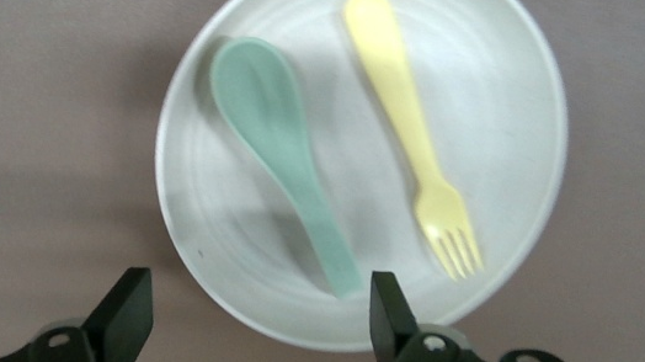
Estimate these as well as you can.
the plate near [508, 60] lateral position vs fingertips - 12 cm right
the fork near [411, 128] lateral side relative to the gripper - right
the spoon near [286, 156] range from camera - 24 cm
distance from camera to the fork near [411, 128] - 24 cm
sensor-to-plate near [508, 60] distance - 25 cm
